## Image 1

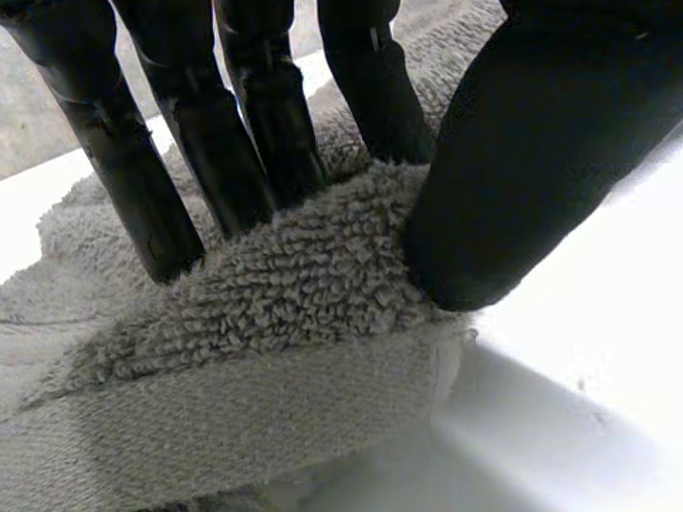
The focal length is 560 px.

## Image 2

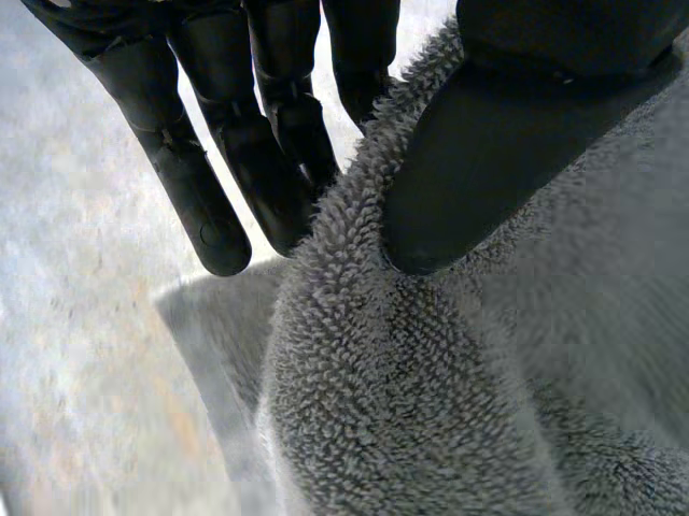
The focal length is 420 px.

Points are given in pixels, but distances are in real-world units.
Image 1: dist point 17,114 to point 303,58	30.7 cm
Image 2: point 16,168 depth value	54.7 cm
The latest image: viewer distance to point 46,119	55.8 cm
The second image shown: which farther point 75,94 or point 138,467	point 75,94
